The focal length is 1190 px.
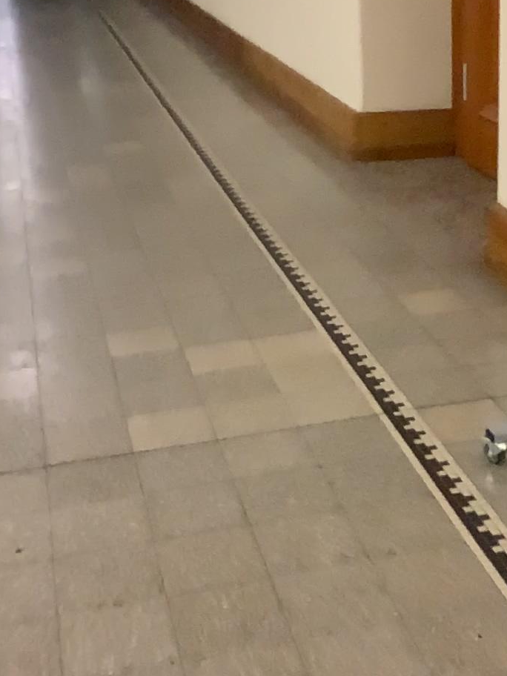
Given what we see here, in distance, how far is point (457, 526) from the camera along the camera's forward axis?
2.40m

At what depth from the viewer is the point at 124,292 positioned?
3763 millimetres

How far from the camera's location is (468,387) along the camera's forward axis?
300 cm

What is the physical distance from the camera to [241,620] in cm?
216

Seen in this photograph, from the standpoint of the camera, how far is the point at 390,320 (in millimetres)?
3451

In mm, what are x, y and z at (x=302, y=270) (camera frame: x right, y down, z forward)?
(159, -221, 3886)

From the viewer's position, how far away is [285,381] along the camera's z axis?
3101 mm

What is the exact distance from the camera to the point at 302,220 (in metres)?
4.38

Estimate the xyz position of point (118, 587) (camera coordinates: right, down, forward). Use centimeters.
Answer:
(-25, 47, 228)

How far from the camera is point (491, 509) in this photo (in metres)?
2.45

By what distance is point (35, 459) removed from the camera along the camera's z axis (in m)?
2.77

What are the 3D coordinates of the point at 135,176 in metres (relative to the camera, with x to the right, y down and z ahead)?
(-0.49, -0.68, 4.96)
